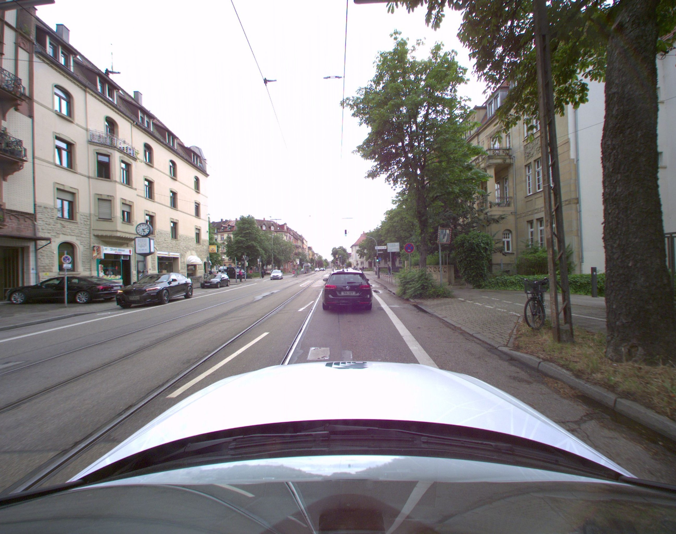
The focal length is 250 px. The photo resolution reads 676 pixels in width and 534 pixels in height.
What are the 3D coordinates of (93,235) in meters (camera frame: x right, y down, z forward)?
(-18.49, -2.23, 18.77)

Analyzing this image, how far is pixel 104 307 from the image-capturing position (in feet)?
42.4

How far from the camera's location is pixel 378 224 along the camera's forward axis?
52234mm

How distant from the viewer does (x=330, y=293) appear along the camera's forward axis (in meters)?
8.21

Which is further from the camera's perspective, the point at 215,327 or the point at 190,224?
the point at 190,224

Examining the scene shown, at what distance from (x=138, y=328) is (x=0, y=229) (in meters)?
14.8

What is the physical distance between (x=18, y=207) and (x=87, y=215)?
4072 millimetres

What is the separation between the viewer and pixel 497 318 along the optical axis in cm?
709

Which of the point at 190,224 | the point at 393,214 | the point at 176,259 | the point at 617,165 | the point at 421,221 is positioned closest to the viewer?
the point at 617,165

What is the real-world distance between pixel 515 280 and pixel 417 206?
6754mm

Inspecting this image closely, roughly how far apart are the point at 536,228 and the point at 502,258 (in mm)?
3351

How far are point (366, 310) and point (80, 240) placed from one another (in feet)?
71.7

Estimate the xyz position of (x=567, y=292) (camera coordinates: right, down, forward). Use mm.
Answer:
(3960, 478, 4466)

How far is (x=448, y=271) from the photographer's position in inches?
690

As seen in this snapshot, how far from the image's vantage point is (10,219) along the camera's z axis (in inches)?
553

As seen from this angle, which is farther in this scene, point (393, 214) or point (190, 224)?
point (393, 214)

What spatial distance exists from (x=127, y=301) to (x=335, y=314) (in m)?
10.8

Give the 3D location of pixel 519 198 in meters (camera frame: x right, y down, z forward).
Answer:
(13.26, -4.94, 18.93)

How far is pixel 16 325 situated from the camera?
8.67m

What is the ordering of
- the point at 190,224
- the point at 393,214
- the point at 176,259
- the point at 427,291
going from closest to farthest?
1. the point at 427,291
2. the point at 176,259
3. the point at 190,224
4. the point at 393,214

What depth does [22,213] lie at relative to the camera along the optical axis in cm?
1463

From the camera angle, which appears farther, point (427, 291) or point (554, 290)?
point (427, 291)

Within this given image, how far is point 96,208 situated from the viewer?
18968 millimetres
